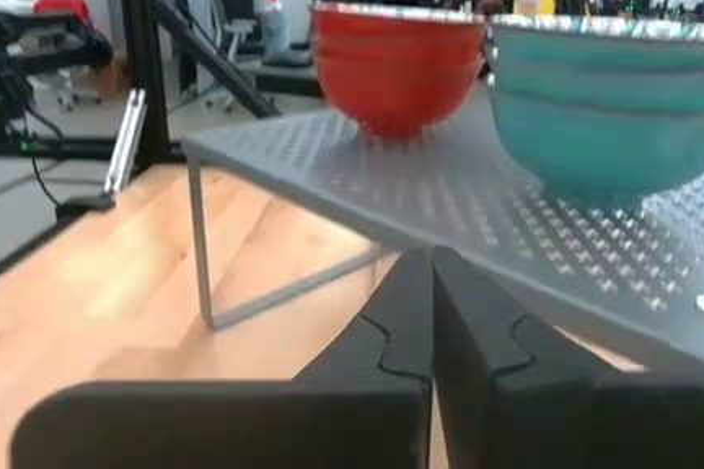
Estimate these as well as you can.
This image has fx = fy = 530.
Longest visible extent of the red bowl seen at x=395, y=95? 8.7 centimetres
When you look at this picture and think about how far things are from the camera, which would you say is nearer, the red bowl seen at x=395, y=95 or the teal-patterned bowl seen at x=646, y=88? the teal-patterned bowl
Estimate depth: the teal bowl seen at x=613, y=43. 19.1 centimetres
